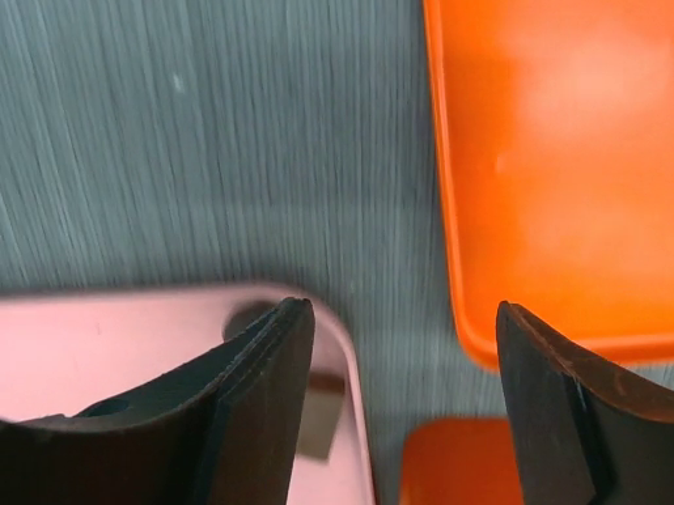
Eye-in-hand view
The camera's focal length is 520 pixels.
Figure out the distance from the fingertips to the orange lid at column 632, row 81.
~4.0 inches
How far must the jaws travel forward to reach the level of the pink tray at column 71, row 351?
~0.7 inches
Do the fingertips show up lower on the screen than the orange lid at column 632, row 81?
Yep
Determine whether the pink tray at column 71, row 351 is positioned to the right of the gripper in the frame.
Nope
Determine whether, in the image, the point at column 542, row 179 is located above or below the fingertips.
Above
